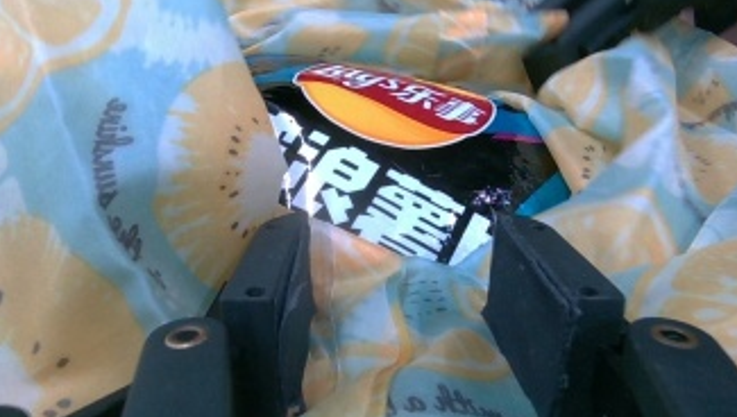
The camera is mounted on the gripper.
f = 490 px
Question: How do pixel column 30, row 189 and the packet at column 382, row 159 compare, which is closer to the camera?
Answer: pixel column 30, row 189

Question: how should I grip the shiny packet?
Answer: Gently, so the contents aren't crushed

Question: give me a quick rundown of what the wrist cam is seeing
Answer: A shiny black packet with a red and yellow oval logo and large white characters is partly covered by thin blue material with a yellow fruit print. Two dark gripper fingers reach in from the bottom of the frame, and another dark object is at the top right.

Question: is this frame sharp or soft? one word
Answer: Soft

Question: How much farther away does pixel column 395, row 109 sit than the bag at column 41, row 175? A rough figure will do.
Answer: 0.06 m

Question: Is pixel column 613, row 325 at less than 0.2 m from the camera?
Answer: yep

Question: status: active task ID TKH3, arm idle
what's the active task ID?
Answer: The active task ID is TKH3.

